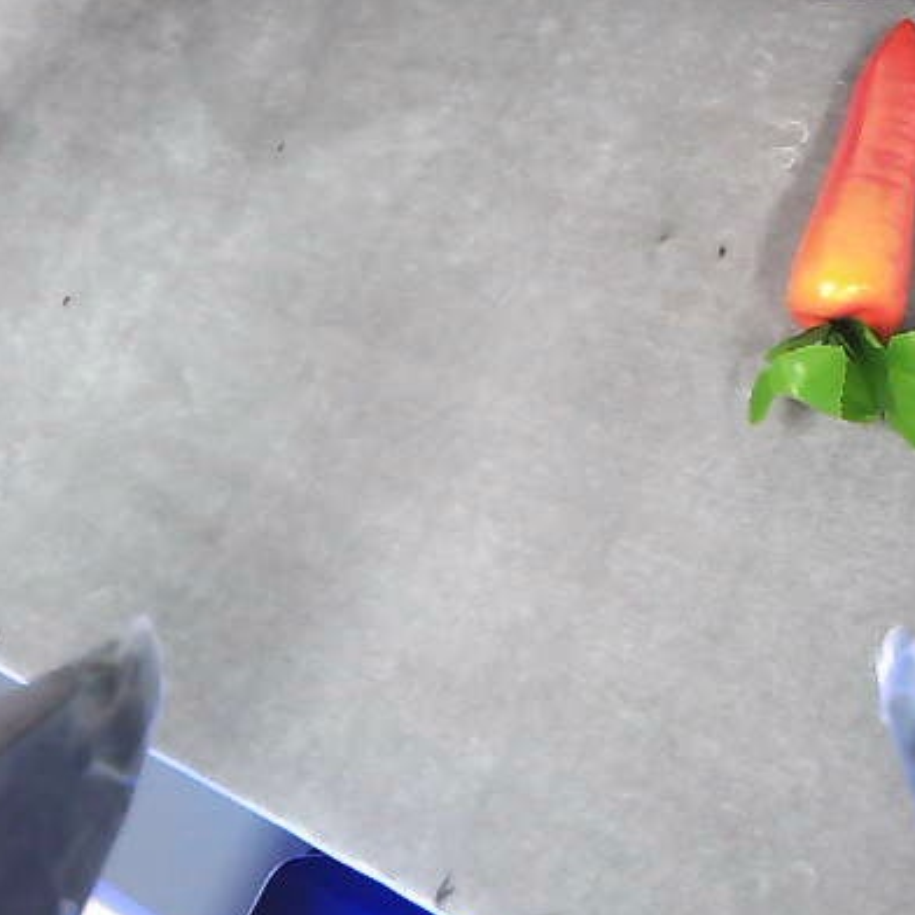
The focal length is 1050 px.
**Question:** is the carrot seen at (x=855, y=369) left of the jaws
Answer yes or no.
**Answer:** No

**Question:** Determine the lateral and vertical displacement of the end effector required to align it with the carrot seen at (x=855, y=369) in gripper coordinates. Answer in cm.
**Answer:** Right: 10.4 cm and down: 2.3 cm

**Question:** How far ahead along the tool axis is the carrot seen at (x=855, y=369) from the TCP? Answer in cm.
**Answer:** 20.5 cm

